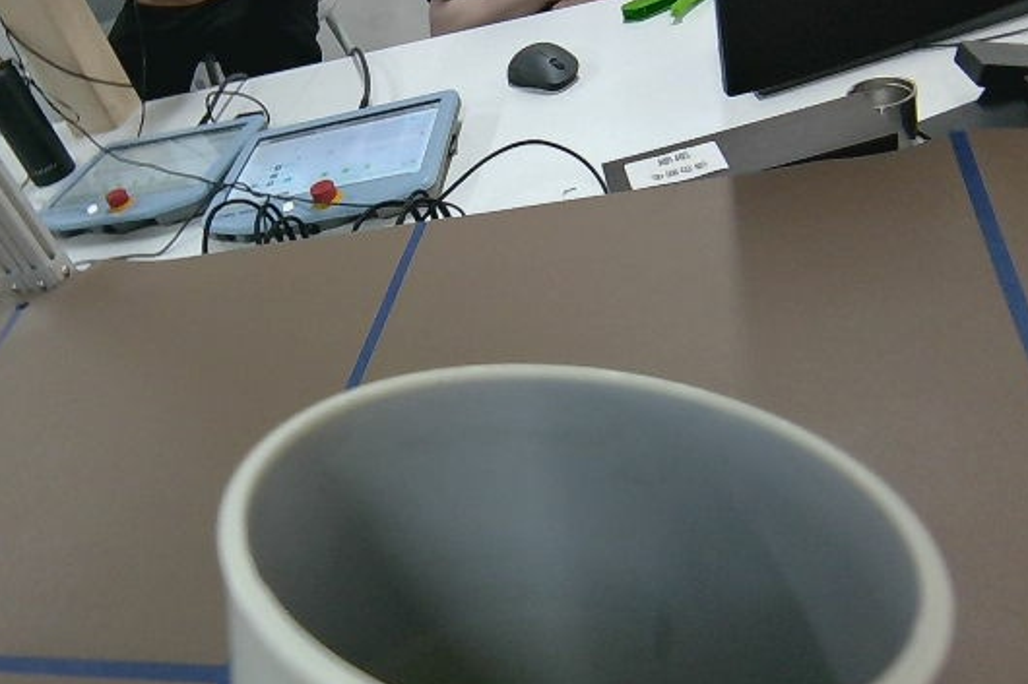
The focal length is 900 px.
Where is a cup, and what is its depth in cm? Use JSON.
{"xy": [491, 557], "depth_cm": 15.4}
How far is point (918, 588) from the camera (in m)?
0.107
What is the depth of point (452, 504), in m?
0.151
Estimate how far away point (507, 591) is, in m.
0.156
